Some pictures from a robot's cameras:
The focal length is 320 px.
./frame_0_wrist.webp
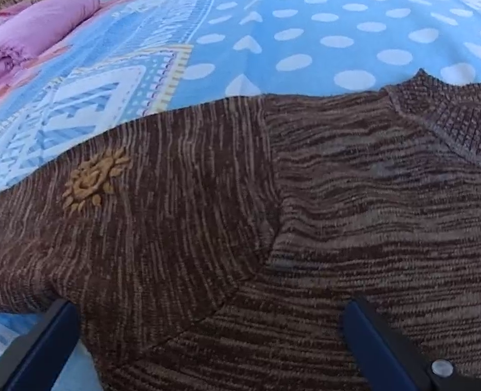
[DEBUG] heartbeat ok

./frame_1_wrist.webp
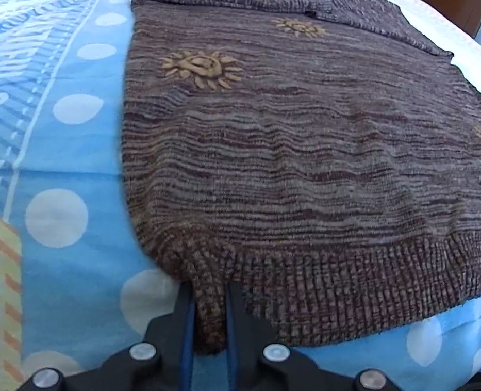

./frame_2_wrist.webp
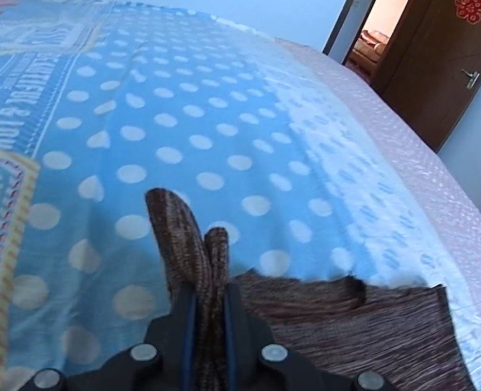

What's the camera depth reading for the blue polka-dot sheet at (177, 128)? 40.6 centimetres.
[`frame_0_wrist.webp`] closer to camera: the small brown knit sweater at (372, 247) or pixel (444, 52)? The small brown knit sweater at (372, 247).
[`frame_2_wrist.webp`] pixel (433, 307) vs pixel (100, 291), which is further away Pixel (433, 307).
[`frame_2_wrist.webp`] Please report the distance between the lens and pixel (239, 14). 183.2 centimetres.
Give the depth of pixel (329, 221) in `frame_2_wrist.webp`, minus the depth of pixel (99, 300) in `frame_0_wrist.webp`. 25.5 centimetres.
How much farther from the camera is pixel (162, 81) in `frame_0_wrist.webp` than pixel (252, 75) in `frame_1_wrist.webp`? 5.9 centimetres.
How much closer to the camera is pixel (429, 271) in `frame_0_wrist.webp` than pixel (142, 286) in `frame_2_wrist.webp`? 12.8 centimetres.
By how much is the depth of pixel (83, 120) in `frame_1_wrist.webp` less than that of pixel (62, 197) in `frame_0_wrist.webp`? 3.2 centimetres.
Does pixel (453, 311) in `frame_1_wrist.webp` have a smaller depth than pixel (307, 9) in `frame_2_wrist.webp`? Yes.
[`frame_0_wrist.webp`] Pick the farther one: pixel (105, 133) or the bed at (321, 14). The bed at (321, 14).
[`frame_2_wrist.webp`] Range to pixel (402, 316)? 28.0 centimetres.
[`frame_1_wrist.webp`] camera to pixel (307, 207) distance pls 14.7 centimetres.
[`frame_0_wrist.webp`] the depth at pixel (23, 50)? 58.1 centimetres.
